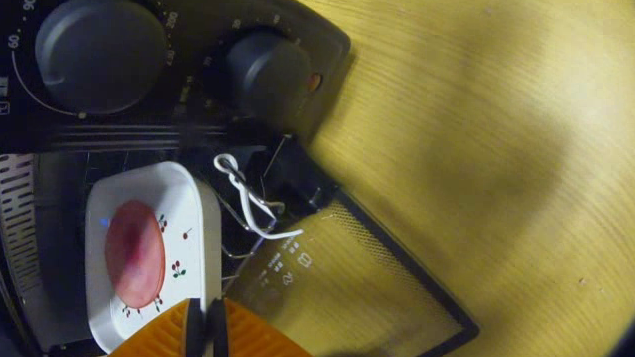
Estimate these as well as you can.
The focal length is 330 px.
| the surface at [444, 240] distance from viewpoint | 17.6 centimetres |
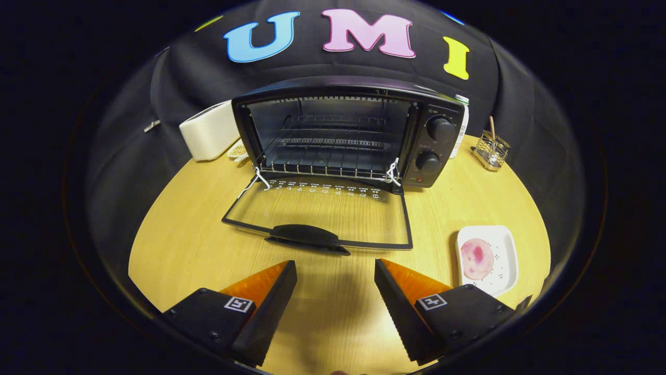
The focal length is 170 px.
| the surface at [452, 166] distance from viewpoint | 35.7 centimetres |
